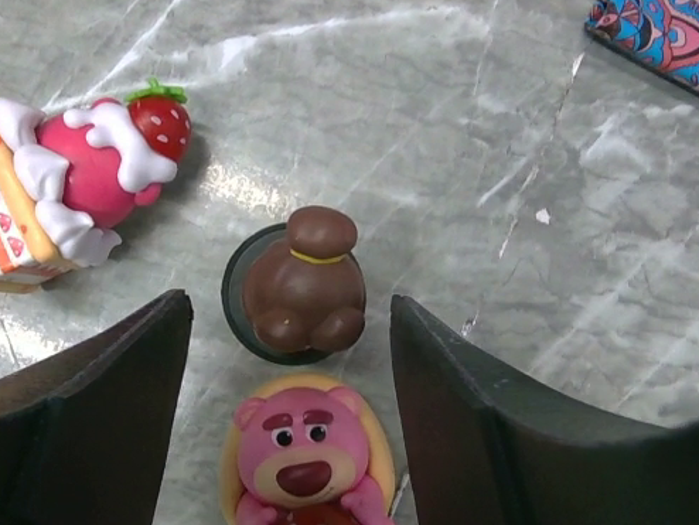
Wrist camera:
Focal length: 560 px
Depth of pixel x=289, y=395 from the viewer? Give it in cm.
16 cm
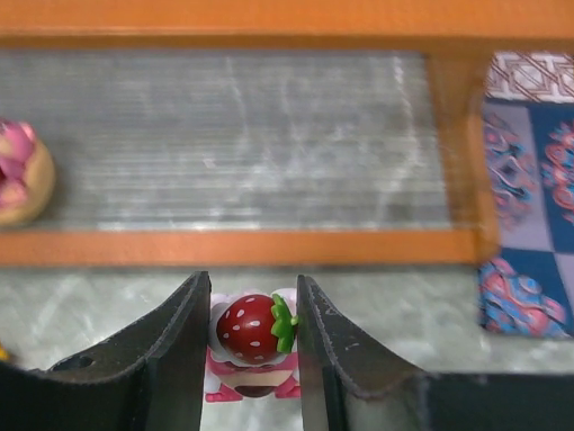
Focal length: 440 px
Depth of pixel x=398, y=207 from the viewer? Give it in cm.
30 cm
